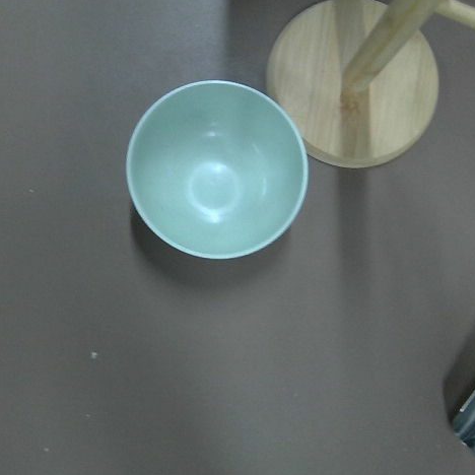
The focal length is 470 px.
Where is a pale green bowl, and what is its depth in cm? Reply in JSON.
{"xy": [217, 157], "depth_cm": 39.5}
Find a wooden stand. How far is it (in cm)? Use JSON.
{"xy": [353, 71], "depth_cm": 37.6}
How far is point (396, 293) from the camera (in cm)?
40.1
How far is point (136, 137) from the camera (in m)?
0.35
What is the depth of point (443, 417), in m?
0.39
